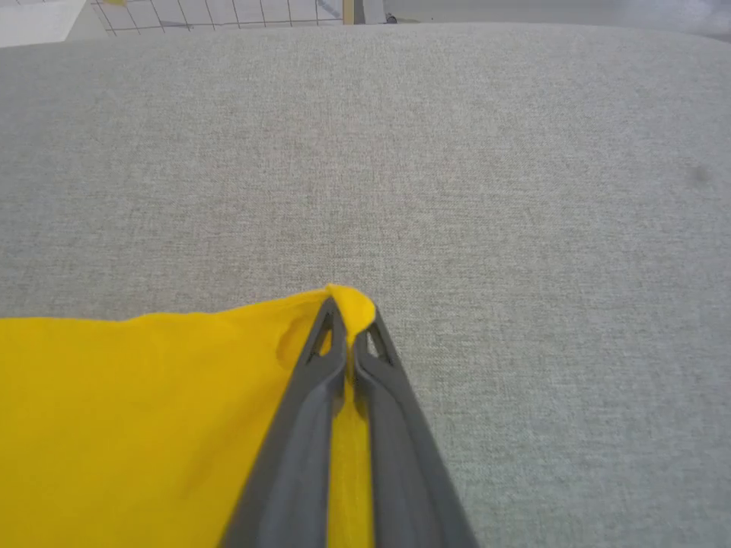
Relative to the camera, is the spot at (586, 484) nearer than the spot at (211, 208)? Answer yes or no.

Yes.

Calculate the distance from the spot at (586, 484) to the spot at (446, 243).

9.7 centimeters.

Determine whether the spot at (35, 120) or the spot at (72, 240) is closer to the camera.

The spot at (72, 240).

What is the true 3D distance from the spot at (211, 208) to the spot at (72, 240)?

6.0 centimeters.

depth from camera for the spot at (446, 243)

16.1 centimeters.

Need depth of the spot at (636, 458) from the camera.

13.5 centimeters.

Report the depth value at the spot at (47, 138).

17.6 centimeters.

